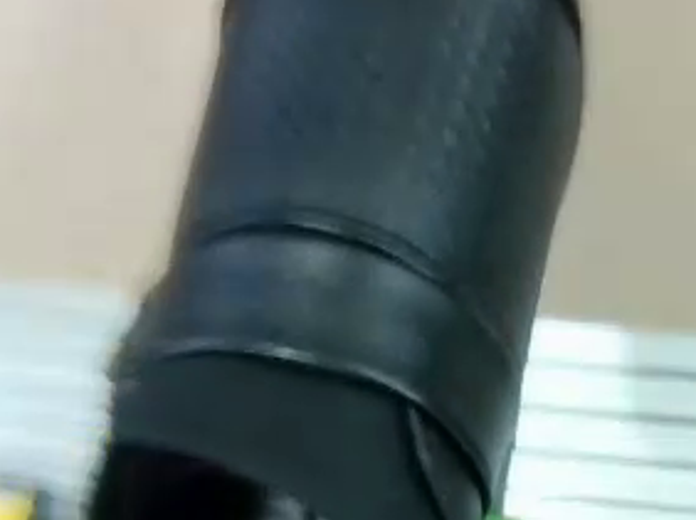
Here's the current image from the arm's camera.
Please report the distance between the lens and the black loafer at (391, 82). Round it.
Approx. 14cm.
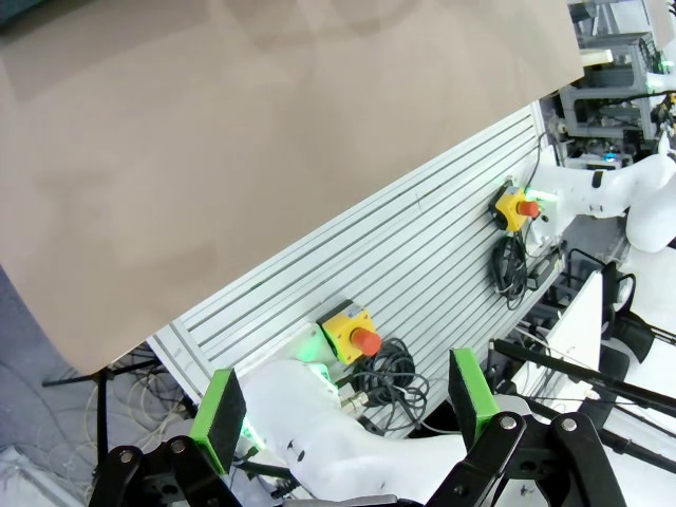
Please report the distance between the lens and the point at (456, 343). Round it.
Approx. 88cm.
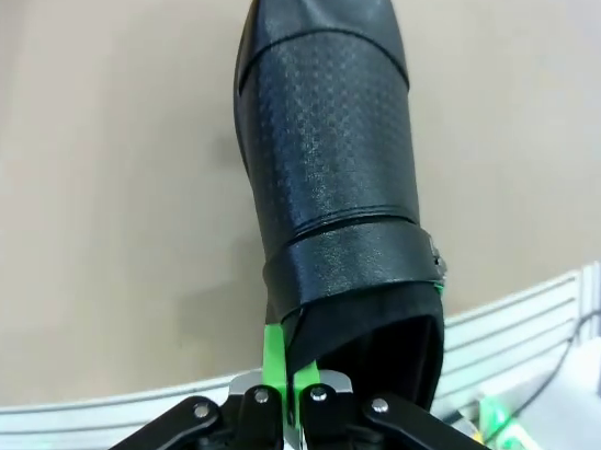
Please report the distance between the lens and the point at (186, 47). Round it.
Approx. 21cm.
